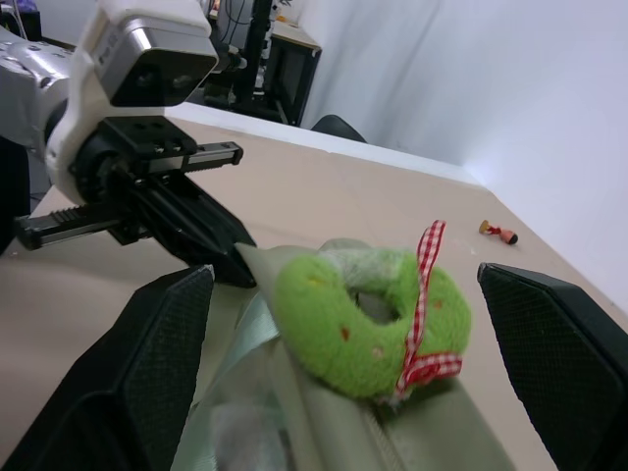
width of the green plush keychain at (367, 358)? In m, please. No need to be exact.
0.06

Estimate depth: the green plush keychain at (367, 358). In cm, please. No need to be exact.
11

